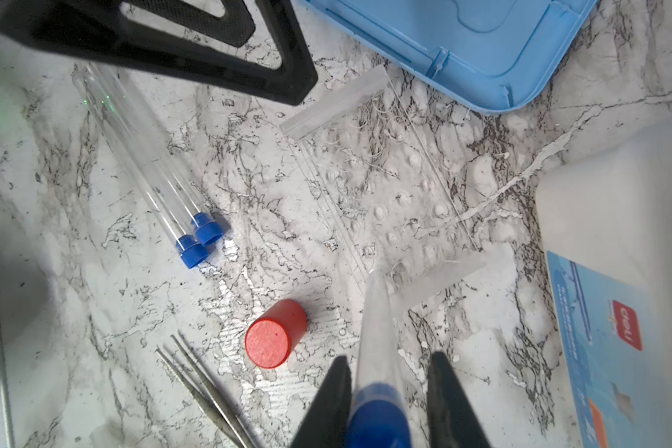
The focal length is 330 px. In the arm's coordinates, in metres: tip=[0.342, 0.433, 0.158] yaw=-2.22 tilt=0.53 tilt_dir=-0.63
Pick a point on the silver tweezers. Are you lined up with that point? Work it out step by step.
Silver tweezers: pixel (216, 400)
Where the gripper would land: (380, 375)
Error right in the image ~ -0.120 m
Error up in the image ~ -0.082 m
Image right, in the arm's axes = (cos(yaw), sin(yaw)) = (cos(-2.22), sin(-2.22)) = (-0.605, -0.797)
Image up, in the arm's axes = (-sin(yaw), cos(yaw)) = (0.797, -0.605)
Move = error right * image right + error up * image up = -0.120 * (-0.605, -0.797) + (-0.082) * (0.797, -0.605) = (0.007, 0.145) m
Goal = tip + move = (0.342, 0.433) + (0.007, 0.145) = (0.349, 0.578) m
Length of the move = sqrt(0.007**2 + 0.145**2) = 0.145 m
Lined up (within 0.02 m)? 0.145 >= 0.02, so no
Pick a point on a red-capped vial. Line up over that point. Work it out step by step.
Red-capped vial: pixel (276, 333)
Where the gripper would land: (380, 375)
Error right in the image ~ -0.065 m
Error up in the image ~ -0.025 m, ignoring height (the point only appears above the landing spot because of the viewpoint)
Image right, in the arm's axes = (cos(yaw), sin(yaw)) = (cos(-2.22), sin(-2.22)) = (-0.605, -0.797)
Image up, in the arm's axes = (-sin(yaw), cos(yaw)) = (0.797, -0.605)
Move = error right * image right + error up * image up = -0.065 * (-0.605, -0.797) + (-0.025) * (0.797, -0.605) = (0.019, 0.067) m
Goal = tip + move = (0.342, 0.433) + (0.019, 0.067) = (0.361, 0.500) m
Length of the move = sqrt(0.019**2 + 0.067**2) = 0.070 m
Lined up before the move (within 0.02 m)? 0.070 >= 0.02, so no
